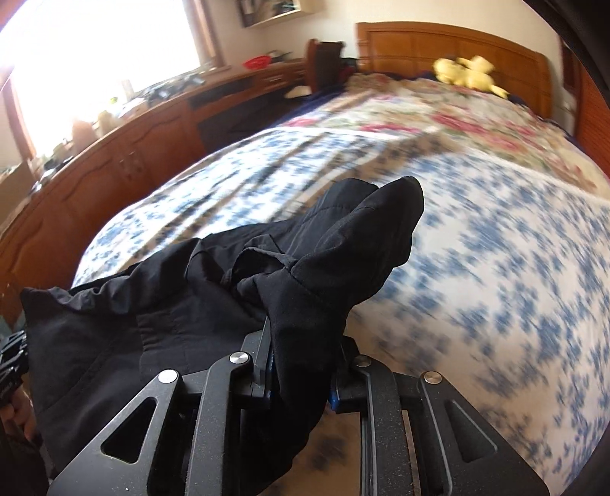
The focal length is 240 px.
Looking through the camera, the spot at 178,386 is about 5.9 centimeters away.
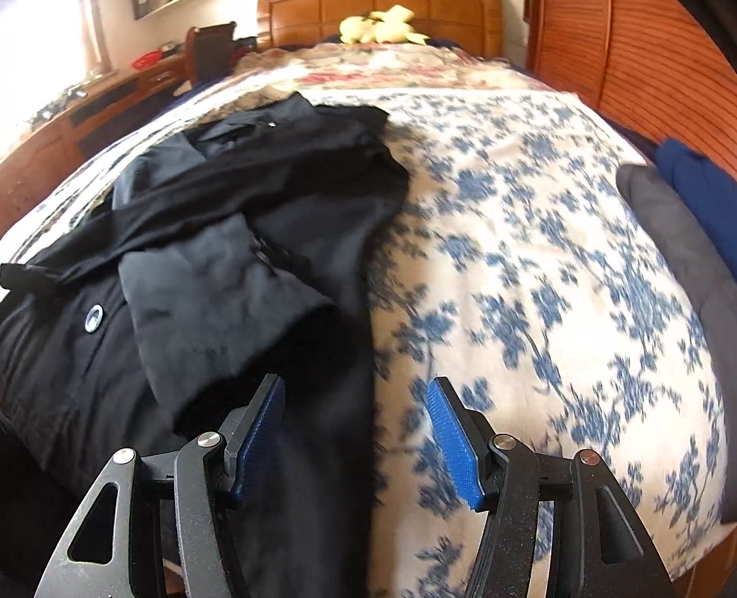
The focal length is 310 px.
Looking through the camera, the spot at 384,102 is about 52.8 centimeters away.
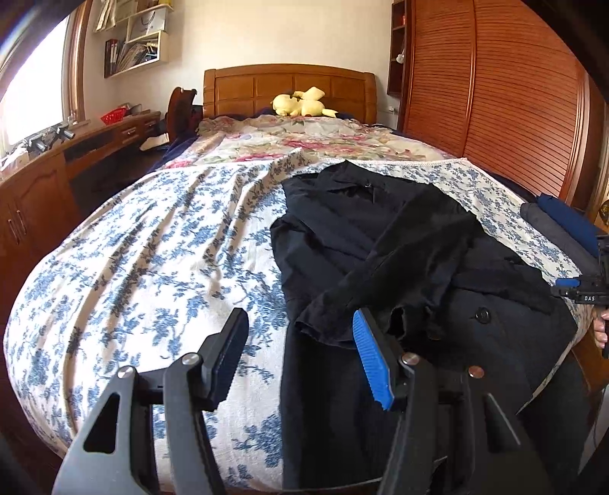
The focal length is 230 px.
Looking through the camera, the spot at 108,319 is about 20.3 centimeters away.
